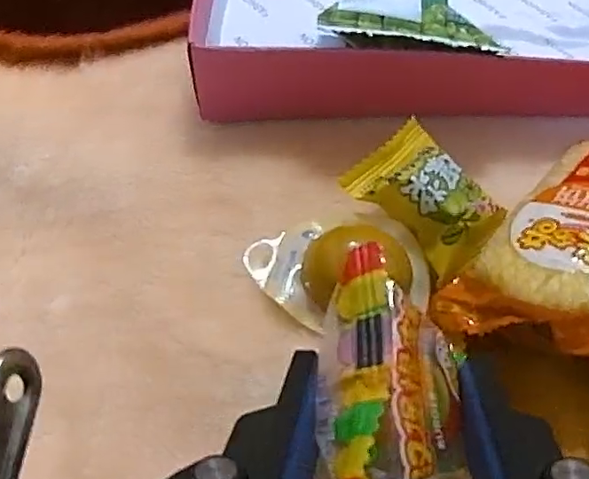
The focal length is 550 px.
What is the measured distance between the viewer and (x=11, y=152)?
0.641ft

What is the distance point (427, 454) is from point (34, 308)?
4.85 inches

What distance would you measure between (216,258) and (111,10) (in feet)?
0.538

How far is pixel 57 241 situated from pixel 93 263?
0.018 m

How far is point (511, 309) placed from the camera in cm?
12.1

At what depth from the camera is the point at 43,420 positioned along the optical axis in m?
0.135

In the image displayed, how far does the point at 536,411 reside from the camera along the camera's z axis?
12.4 centimetres

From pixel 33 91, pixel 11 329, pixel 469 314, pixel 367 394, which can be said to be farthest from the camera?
pixel 33 91

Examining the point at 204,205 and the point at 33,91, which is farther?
the point at 33,91

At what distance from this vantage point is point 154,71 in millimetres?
213

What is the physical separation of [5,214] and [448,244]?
152 millimetres

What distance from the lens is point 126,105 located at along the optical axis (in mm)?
202

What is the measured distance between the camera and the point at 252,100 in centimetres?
18.0

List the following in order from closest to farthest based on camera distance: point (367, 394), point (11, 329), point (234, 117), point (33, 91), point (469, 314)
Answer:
point (367, 394), point (469, 314), point (11, 329), point (234, 117), point (33, 91)

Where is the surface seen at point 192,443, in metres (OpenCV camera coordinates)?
(-0.027, 0.050, 0.129)

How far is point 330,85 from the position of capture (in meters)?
0.173

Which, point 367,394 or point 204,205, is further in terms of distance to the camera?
point 204,205

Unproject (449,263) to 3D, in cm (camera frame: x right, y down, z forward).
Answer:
(4.2, 0.6, 14.3)

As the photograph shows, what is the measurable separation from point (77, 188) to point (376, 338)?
0.396ft

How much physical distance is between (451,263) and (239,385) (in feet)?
0.214

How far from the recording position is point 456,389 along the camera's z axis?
112 mm

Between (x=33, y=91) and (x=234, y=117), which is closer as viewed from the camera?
(x=234, y=117)

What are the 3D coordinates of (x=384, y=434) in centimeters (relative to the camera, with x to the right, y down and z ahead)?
(1.7, 3.8, 10.1)
